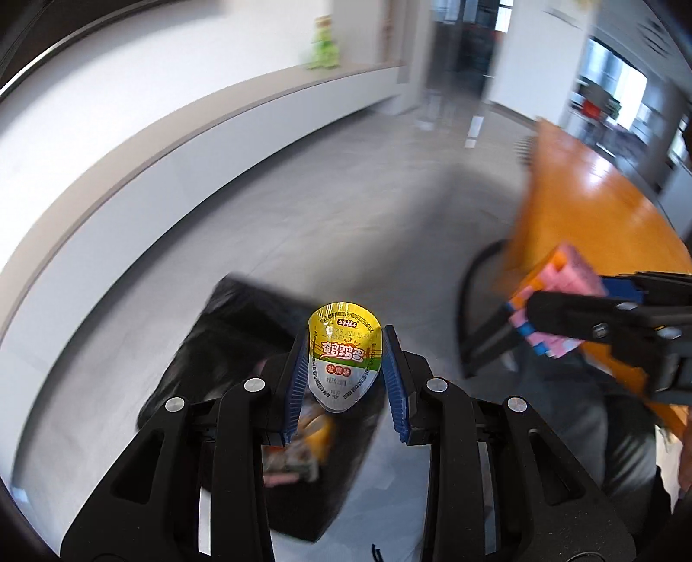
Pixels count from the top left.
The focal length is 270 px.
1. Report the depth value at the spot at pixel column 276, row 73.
81.5 centimetres
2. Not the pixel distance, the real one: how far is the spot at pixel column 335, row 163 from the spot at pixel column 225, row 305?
82.1 centimetres
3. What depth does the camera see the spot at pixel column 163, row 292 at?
66.0 centimetres
